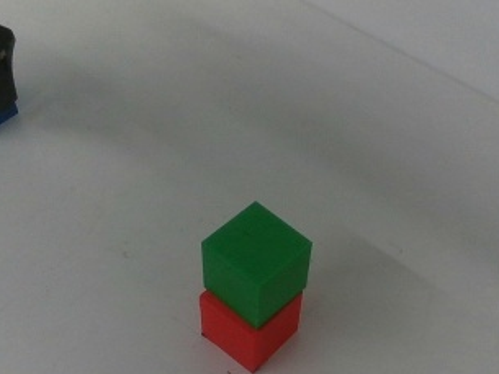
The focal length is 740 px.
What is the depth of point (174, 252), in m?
0.58
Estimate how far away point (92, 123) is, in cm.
66.0
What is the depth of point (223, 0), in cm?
78.7
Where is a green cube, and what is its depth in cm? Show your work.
Pixel: (257, 252)
Endpoints: (218, 231), (295, 296)
Apparent span = √((295 − 218)² + (296 − 231)²) = 101 px
Physical span ≈ 6.7 cm
Depth = focal length × physical span / apparent span = 740 × 6.7 / 101 = 49.1 cm
